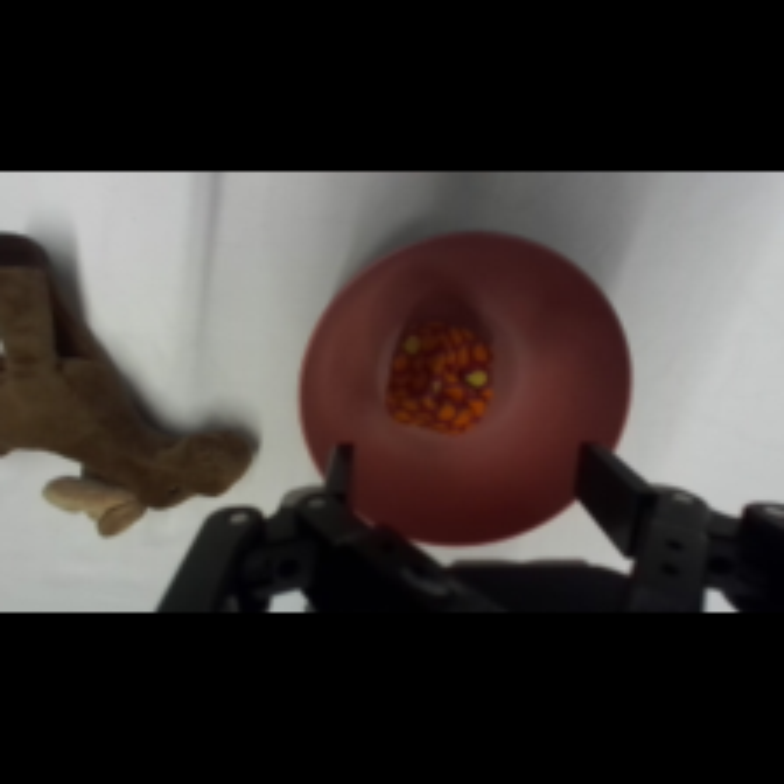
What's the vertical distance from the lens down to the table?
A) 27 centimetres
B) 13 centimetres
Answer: A
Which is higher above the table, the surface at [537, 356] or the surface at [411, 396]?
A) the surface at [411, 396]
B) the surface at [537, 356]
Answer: A
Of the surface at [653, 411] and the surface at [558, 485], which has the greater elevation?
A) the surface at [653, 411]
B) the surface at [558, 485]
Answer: B
